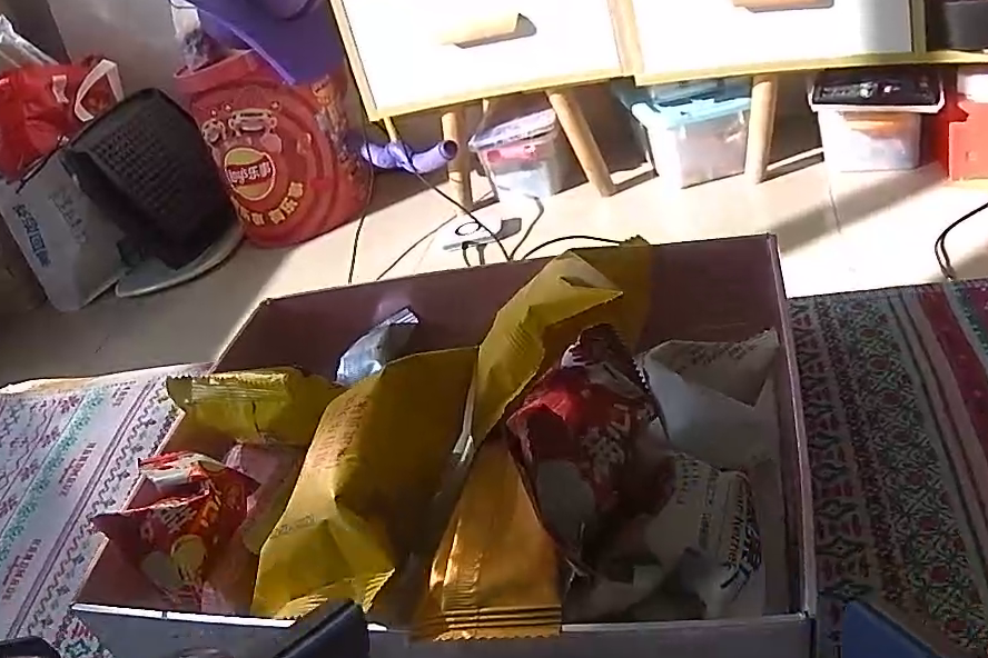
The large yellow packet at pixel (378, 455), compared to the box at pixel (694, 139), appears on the left side in the image.
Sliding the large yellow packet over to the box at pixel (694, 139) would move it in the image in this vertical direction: up.
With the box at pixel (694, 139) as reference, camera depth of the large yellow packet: closer.
